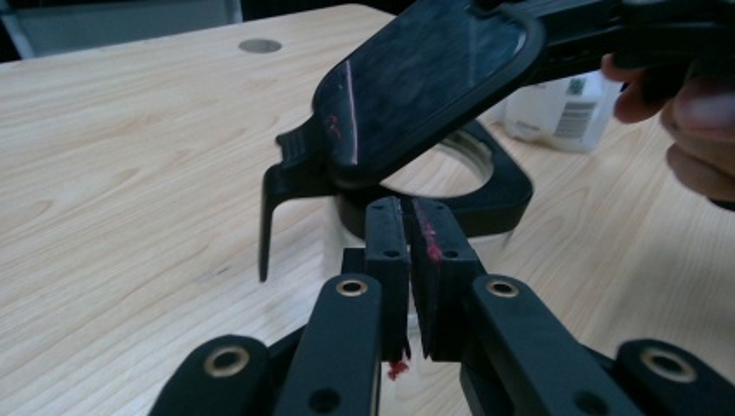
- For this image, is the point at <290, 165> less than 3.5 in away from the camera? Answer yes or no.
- No.
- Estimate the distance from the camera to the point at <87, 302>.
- 7.0 in.
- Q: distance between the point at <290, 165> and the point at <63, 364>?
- 5.1 in.
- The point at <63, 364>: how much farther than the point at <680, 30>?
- 1.5 in.
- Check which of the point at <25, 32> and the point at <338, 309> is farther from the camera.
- The point at <25, 32>.
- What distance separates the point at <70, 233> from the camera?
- 8.2 in.
